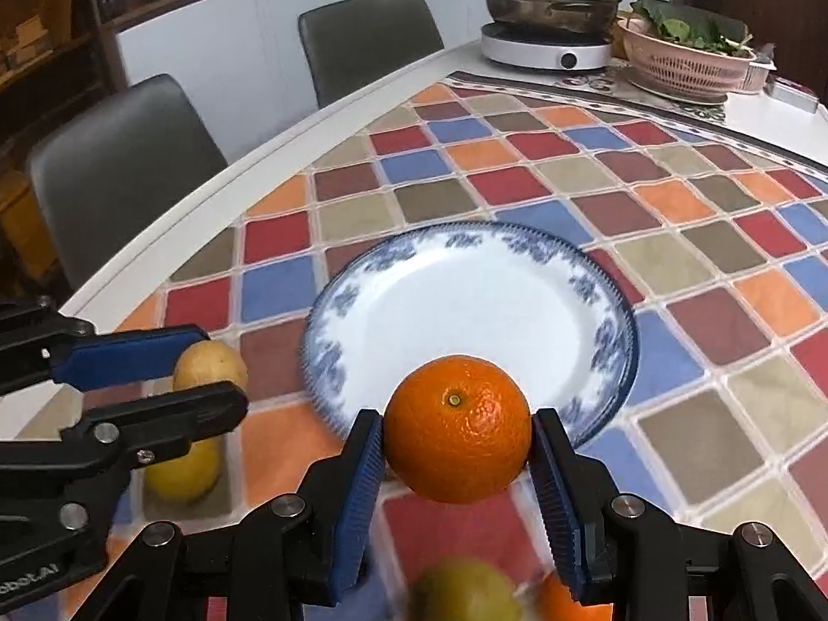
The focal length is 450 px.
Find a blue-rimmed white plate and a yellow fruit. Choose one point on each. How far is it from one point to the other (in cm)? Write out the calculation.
Blue-rimmed white plate: pixel (512, 296), depth ~ 32.2 cm
Yellow fruit: pixel (208, 363), depth ~ 12.2 cm
Difference across the image ~ 11.9 cm
Depth difference = 32.2 - 12.2 = 20.0 cm
Straight-line distance = sqrt(difference across the image**2 + depth difference**2) = sqrt(11.9**2 + 20.0**2) = 23.3 cm
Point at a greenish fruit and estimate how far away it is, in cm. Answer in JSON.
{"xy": [464, 606], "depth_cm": 14.4}
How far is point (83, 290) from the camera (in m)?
0.359
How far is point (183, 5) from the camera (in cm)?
71.9
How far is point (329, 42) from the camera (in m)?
0.795
